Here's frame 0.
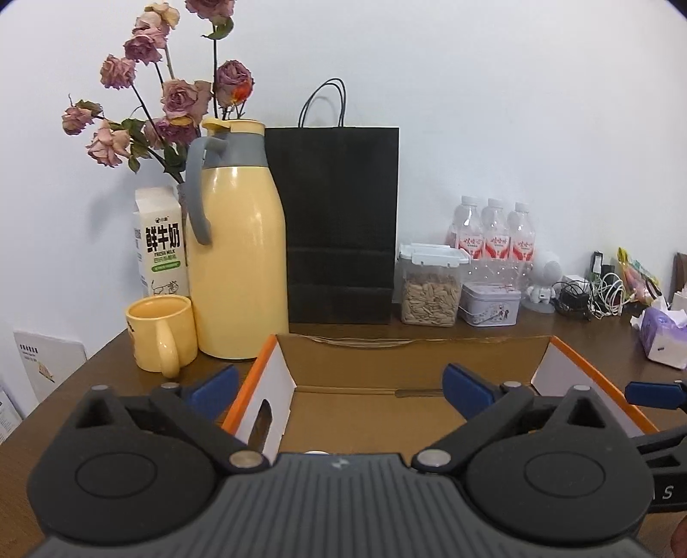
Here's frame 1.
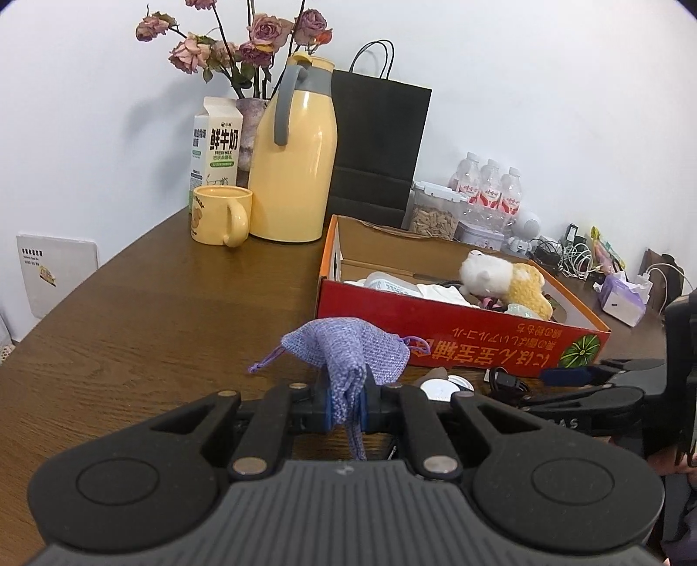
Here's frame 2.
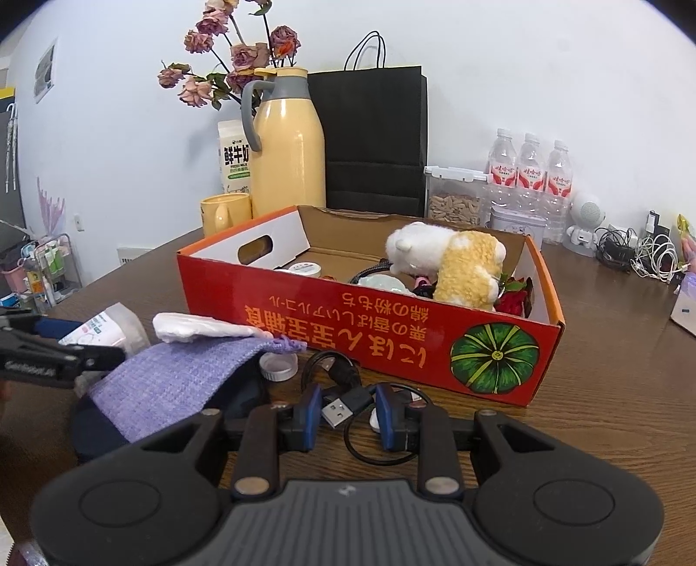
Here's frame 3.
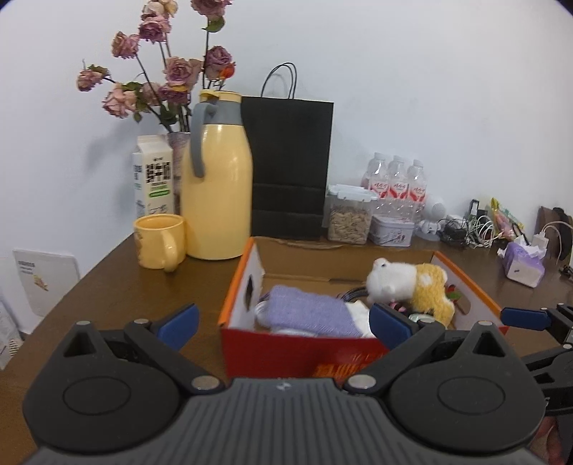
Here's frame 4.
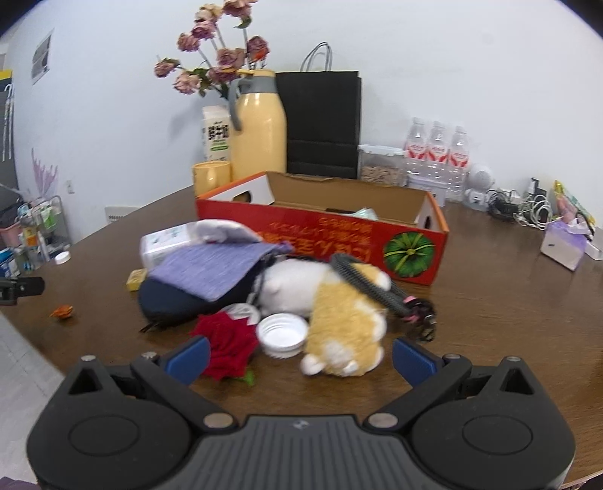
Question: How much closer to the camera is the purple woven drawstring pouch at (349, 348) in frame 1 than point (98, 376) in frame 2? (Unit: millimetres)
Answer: 55

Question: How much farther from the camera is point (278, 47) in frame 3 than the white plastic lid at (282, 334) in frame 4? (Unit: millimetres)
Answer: 359

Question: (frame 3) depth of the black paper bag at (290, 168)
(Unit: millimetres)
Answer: 597

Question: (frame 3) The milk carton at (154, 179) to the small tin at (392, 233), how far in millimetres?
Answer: 576

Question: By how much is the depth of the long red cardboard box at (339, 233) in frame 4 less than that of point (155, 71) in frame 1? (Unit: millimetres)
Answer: 241

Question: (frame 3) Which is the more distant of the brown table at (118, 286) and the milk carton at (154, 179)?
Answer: milk carton

